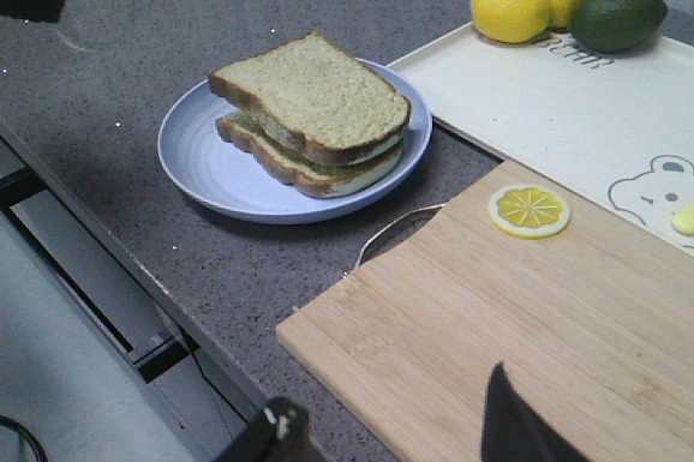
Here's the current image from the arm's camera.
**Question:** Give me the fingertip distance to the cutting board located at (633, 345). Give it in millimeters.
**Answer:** roughly 279 mm

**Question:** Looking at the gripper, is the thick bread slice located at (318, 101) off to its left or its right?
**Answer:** left

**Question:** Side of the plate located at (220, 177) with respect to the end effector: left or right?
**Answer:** left

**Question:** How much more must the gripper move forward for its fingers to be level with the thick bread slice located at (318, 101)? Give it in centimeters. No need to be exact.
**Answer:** roughly 38 cm

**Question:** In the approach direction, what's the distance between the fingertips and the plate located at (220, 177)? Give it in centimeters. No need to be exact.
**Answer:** roughly 39 cm

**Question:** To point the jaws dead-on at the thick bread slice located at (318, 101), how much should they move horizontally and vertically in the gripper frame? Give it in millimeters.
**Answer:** 54 mm to the left, then 35 mm up

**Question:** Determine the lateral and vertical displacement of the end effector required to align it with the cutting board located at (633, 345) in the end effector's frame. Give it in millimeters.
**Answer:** 146 mm to the right, then 93 mm down

